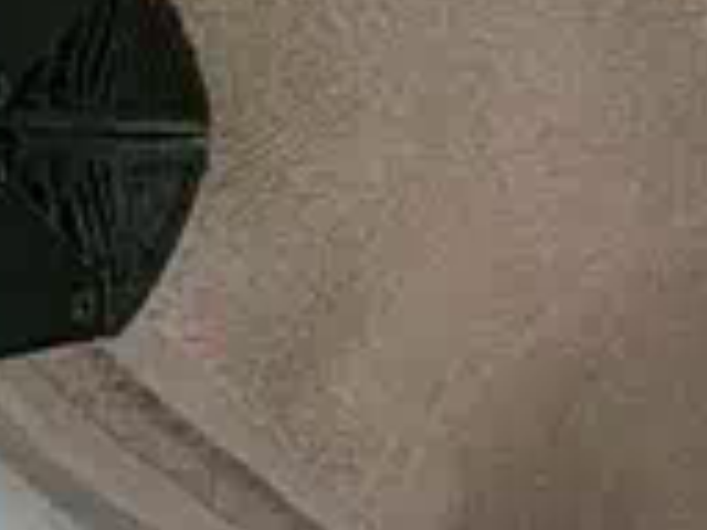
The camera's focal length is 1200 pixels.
From the camera's viewpoint, is the spot at pixel 201,46 closer in than the spot at pixel 632,466?
a) No
b) Yes
b)
Less than 50 cm from the camera: is that where the spot at pixel 566,74 is?
a) No
b) Yes
b)
When you look at this photo, can you tell me which of the two, the spot at pixel 129,245 or the spot at pixel 400,289, is positioned farther away from the camera that took it?
a) the spot at pixel 129,245
b) the spot at pixel 400,289
b)
